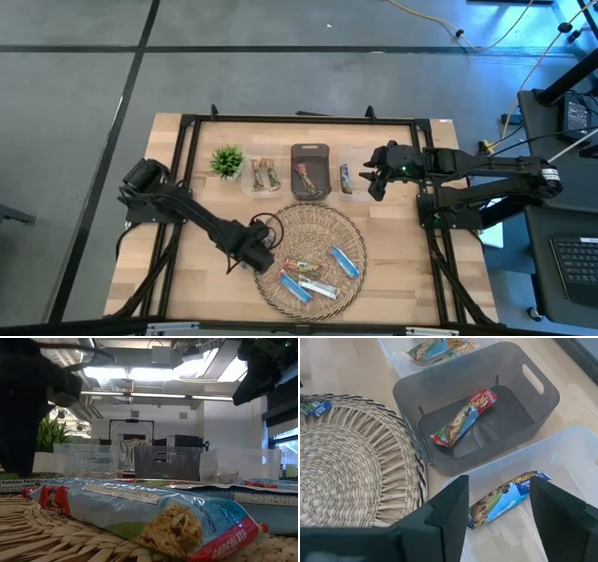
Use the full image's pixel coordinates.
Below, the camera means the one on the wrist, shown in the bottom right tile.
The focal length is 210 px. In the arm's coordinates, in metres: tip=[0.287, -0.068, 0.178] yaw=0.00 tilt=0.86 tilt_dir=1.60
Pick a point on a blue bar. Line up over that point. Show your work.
Blue bar: pixel (509, 496)
Going straight down, the gripper lands at: (492, 539)
Error right in the picture: about 0.022 m
Error up in the picture: about 0.048 m
Picture right, in the arm's axes = (cos(yaw), sin(yaw)) = (cos(0.00), sin(0.00)) = (1.000, 0.000)
Picture up, in the arm's axes = (-sin(yaw), cos(yaw)) = (0.000, 1.000)
Move = error right * picture right + error up * picture up = 0.022 * (1.000, 0.000) + 0.048 * (0.000, 1.000) = (0.022, 0.048) m
Goal = tip + move = (0.287, -0.068) + (0.022, 0.048) = (0.309, -0.020) m
Distance to move = sqrt(0.022^2 + 0.048^2) = 0.053 m
Lined up before the move (within 0.02 m)? 0.053 >= 0.02, so no
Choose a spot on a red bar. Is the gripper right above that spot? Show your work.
Red bar: pixel (463, 415)
Going straight down, the gripper lands at: (492, 539)
Error right in the picture: about -0.041 m
Error up in the picture: about 0.178 m
Picture right, in the arm's axes = (cos(yaw), sin(yaw)) = (cos(0.00), sin(0.00)) = (1.000, 0.000)
Picture up, in the arm's axes = (-sin(yaw), cos(yaw)) = (0.000, 1.000)
Move = error right * picture right + error up * picture up = -0.041 * (1.000, 0.000) + 0.178 * (0.000, 1.000) = (-0.041, 0.178) m
Goal = tip + move = (0.287, -0.068) + (-0.041, 0.178) = (0.246, 0.110) m
Distance to move = sqrt((-0.041)^2 + 0.178^2) = 0.183 m
Lined up (within 0.02 m)? 0.183 >= 0.02, so no
